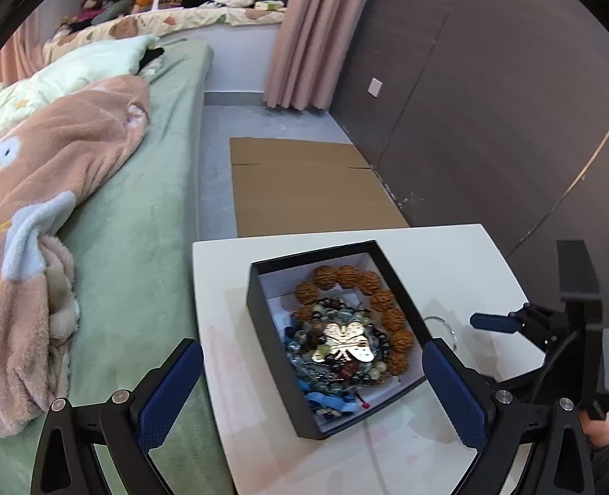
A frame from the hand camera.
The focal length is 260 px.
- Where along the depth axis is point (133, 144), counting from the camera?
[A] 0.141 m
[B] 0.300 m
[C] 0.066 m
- [B] 0.300 m
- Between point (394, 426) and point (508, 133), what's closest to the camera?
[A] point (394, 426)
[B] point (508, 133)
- [A] point (394, 426)
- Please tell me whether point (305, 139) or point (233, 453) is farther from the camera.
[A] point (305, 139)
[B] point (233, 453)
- [A] point (305, 139)
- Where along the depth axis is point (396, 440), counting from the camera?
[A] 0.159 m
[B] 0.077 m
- [A] 0.159 m
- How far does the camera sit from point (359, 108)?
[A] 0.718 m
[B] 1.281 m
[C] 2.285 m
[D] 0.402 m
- [B] 1.281 m
